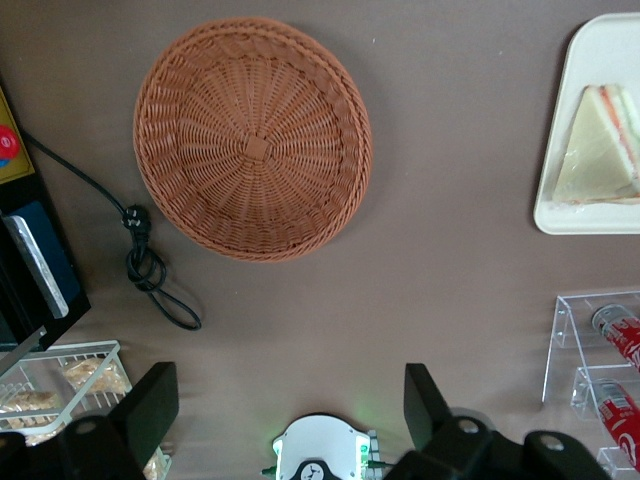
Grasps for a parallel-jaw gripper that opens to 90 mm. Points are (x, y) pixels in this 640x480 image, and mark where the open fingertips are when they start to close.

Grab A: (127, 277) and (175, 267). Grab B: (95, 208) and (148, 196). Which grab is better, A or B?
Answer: A

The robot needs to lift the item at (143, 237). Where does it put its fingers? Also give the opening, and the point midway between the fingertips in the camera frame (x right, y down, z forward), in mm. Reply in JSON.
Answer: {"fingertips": [[128, 238], [171, 280]], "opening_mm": 90, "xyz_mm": [-265, 23, 596]}

